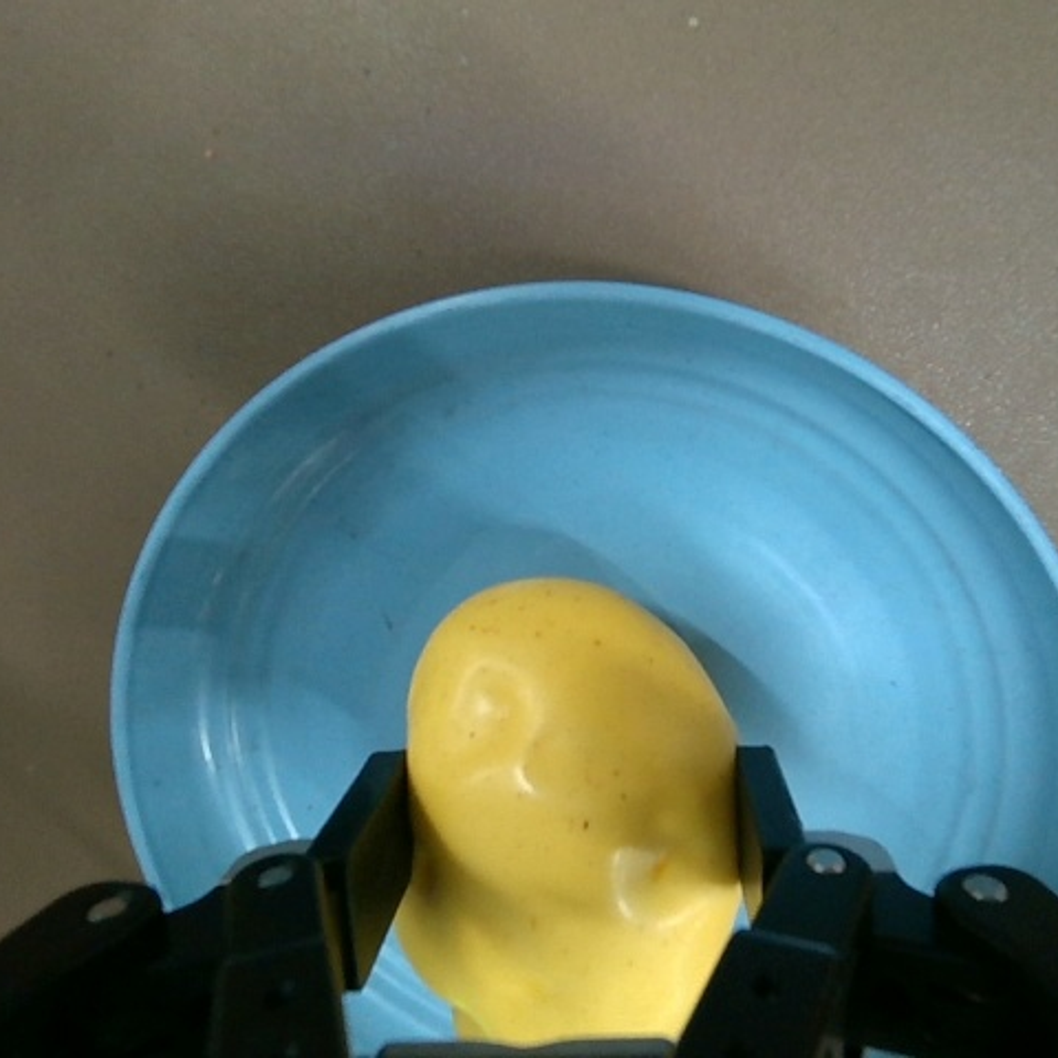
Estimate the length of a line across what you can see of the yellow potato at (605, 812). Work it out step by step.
Real size: about 5.4 cm
Opposite edges: (413, 812), (732, 812)
Size in pixels = 732 - 413 = 319 px
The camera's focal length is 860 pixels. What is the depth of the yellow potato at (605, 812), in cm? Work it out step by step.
Depth = focal length * real size / size in pixels = 860 * 5.4 / 319 = 14.6 cm
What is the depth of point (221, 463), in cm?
16.1
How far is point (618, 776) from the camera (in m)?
0.138
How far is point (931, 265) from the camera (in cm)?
16.0
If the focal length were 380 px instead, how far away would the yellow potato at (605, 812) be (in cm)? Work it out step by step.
Depth = focal length * real size / size in pixels = 380 * 5.4 / 319 = 6.4 cm
